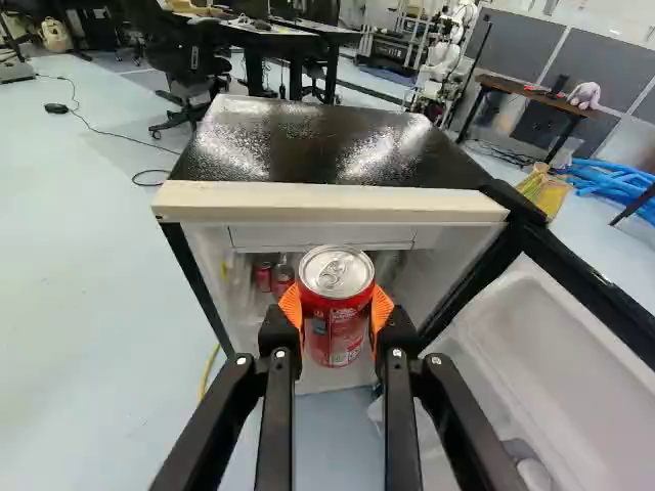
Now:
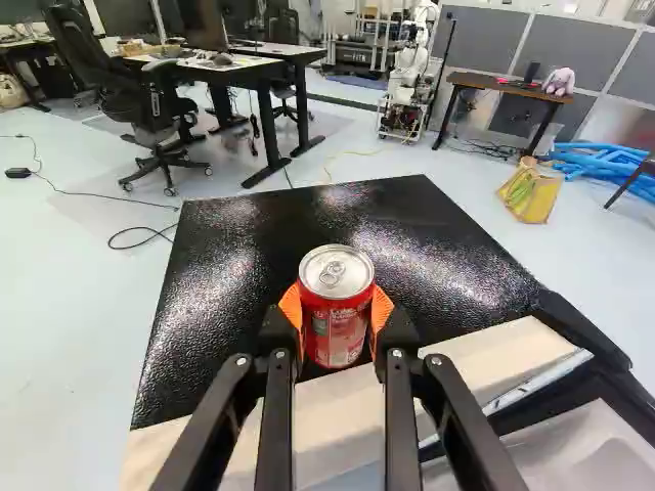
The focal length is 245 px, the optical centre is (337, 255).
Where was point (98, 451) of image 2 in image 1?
[99, 341]
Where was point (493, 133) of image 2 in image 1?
[514, 141]
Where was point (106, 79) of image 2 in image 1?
[155, 26]
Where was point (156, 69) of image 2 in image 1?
[200, 23]
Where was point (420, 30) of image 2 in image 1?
[455, 25]
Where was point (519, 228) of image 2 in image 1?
hidden
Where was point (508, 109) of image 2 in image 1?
[531, 118]
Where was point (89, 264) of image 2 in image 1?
[113, 193]
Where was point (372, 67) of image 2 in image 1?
[405, 63]
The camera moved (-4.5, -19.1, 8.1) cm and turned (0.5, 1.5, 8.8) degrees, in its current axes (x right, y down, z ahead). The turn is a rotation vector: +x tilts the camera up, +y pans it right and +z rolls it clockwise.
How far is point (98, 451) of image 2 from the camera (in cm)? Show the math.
Same point in image 1: (99, 341)
Lens distortion: too large to triangulate
Depth: about 76.1 cm
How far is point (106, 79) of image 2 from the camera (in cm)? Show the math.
Same point in image 1: (155, 26)
Lens distortion: too large to triangulate
Depth: about 131.3 cm
